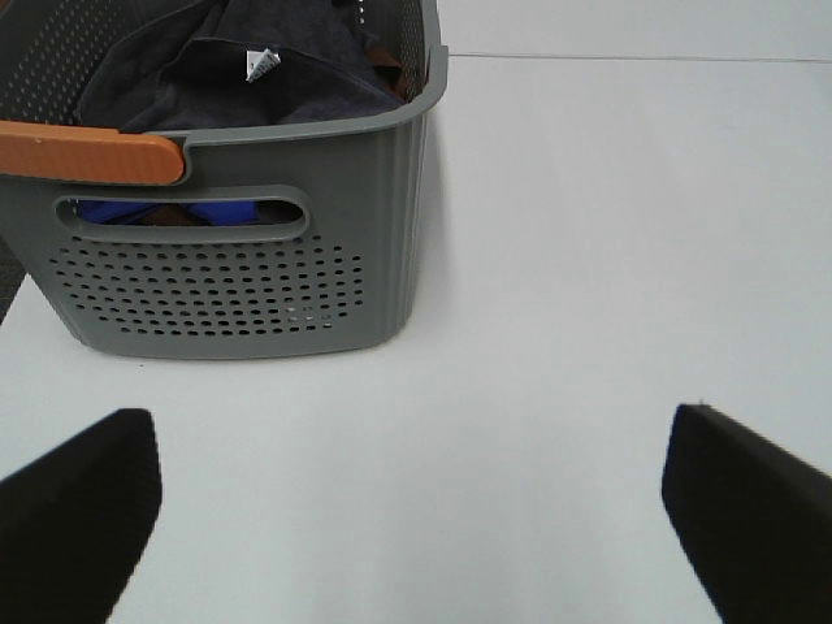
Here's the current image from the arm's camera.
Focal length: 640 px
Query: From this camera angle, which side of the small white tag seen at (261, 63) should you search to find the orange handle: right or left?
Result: left
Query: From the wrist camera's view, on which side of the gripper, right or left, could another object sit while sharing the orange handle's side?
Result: left
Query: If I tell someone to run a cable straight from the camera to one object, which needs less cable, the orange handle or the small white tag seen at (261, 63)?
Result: the orange handle
